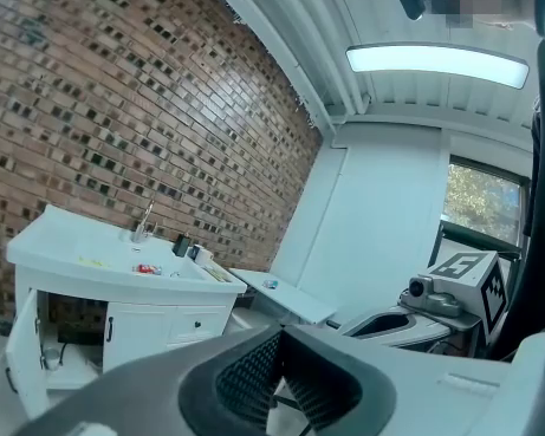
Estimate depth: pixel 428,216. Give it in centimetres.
122.0 cm
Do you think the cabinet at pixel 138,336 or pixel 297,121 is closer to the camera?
The cabinet at pixel 138,336
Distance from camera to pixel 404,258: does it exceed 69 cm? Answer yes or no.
Yes
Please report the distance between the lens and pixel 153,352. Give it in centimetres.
61.6 cm
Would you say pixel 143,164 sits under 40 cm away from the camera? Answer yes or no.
No
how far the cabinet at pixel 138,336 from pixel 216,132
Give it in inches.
49.2 in
